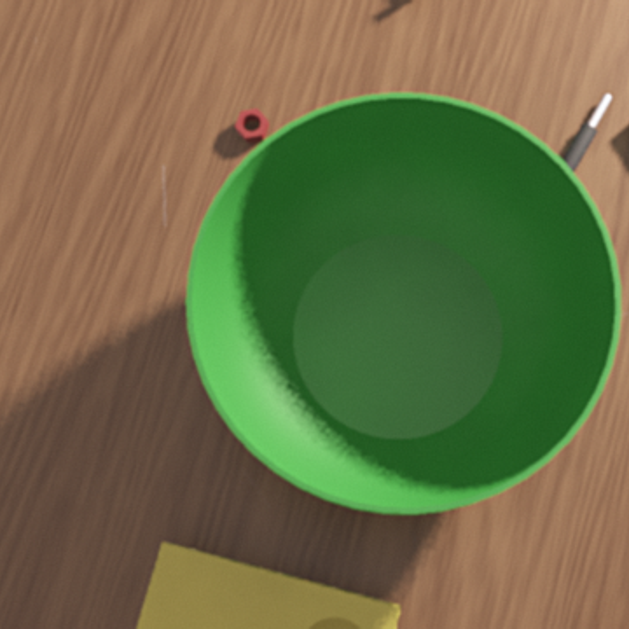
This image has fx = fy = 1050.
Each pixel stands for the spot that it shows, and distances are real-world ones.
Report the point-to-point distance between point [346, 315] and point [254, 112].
10 cm
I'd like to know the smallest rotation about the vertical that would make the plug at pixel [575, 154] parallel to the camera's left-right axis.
59°
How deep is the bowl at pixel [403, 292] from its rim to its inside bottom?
7 cm
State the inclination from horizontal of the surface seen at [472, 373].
0°
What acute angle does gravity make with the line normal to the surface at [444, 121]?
85°
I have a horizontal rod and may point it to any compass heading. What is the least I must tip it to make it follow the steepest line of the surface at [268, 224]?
60°
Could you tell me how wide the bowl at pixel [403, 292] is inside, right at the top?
15 cm
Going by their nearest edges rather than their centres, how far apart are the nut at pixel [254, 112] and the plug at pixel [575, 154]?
13 cm
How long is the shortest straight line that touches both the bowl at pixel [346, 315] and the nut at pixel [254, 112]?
4 cm
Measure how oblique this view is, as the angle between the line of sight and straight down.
14°
